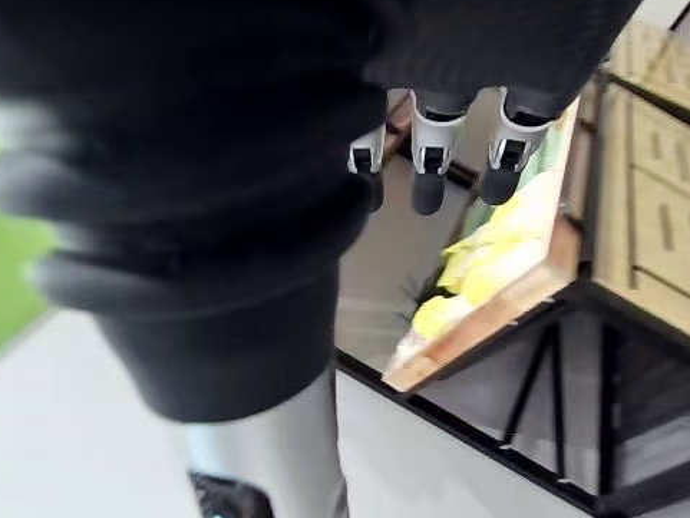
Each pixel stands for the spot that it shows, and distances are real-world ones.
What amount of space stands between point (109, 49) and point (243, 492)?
0.360ft

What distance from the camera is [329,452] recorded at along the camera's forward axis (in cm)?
12.6

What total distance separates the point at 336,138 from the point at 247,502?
4.01 inches

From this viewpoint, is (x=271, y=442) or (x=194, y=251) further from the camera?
(x=271, y=442)

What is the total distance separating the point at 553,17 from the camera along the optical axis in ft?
0.22

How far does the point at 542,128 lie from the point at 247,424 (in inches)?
4.72

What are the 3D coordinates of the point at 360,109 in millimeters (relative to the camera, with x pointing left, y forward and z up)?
(-3, 69, 24)

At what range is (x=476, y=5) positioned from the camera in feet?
0.21

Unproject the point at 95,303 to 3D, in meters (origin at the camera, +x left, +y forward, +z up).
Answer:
(0.039, 0.070, -0.007)

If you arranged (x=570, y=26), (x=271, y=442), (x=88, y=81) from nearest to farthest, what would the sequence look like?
(x=88, y=81) < (x=570, y=26) < (x=271, y=442)

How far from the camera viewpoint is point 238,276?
7.0cm

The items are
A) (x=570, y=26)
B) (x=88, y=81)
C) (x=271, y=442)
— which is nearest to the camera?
(x=88, y=81)

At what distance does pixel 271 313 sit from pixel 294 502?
7.3 cm

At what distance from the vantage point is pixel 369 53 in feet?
0.21

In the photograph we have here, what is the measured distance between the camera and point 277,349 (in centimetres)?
8.4

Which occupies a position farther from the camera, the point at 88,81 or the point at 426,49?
the point at 426,49

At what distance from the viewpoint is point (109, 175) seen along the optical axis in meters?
0.06

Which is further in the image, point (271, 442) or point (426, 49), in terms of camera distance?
point (271, 442)

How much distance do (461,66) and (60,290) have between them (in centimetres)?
7.6

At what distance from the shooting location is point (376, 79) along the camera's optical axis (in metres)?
0.07

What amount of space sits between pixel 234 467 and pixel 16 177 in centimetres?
8.5

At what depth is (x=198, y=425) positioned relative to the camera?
0.302ft

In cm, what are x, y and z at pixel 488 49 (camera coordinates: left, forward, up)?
(-2.4, 7.2, 3.5)
